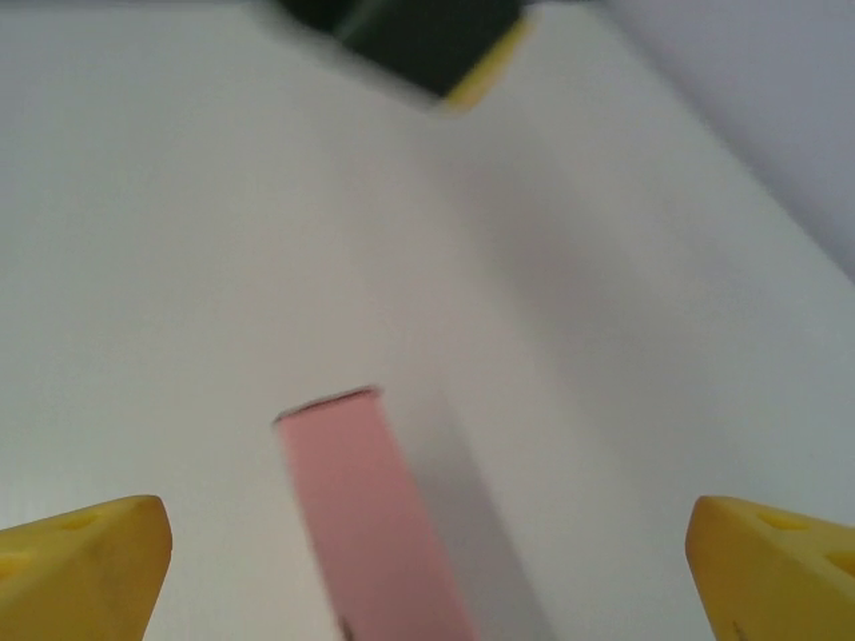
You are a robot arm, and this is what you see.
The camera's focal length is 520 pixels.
Input: Whether the pink card near 378,548 is to the gripper's right. (Y/N)
Output: N.
Input: wrist view, fingers at the pink card near 378,548, up or down?
Output: In the picture, down.
Input: From where this photo was taken, how far away is the pink card near 378,548?
Output: Close to 0.180m.
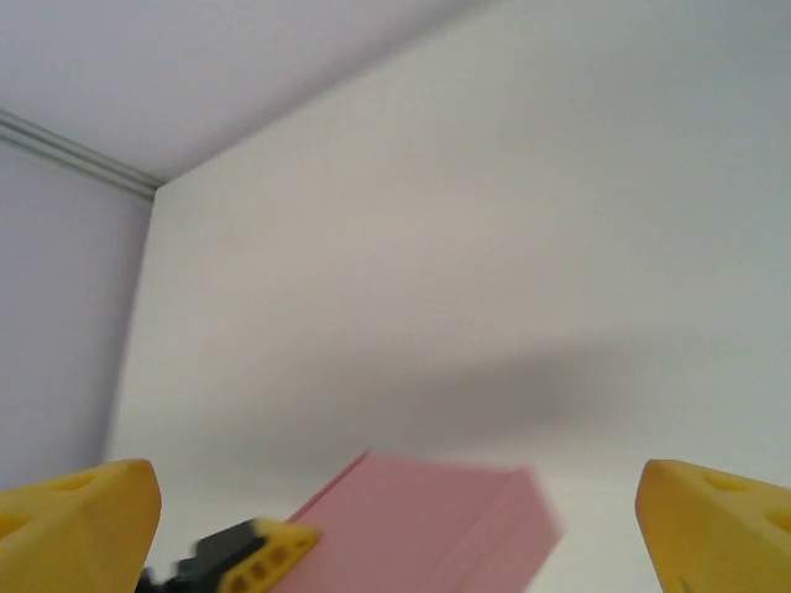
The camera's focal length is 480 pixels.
Input: wrist view, fingers at the pink card near 408,525, up or down?
Output: In the picture, down.
Input: From where this photo was taken, how far away is the pink card near 408,525?
Output: Close to 0.230m.
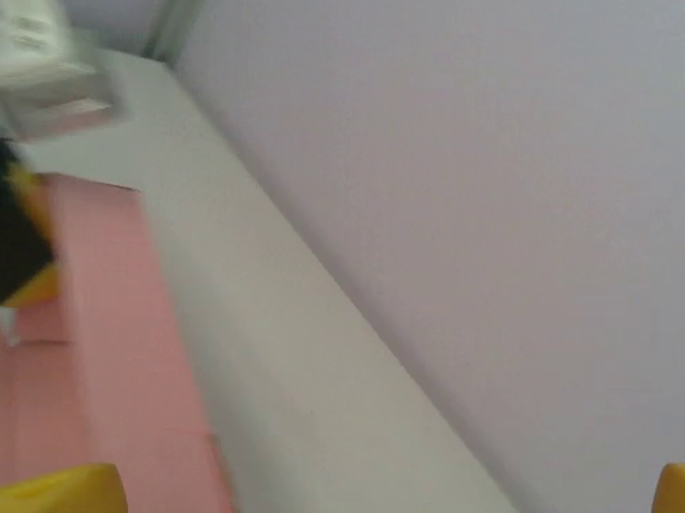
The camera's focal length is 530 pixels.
Input: From where this photo was taken, how far away is the paper box near 96,385?
Output: Close to 0.168m.
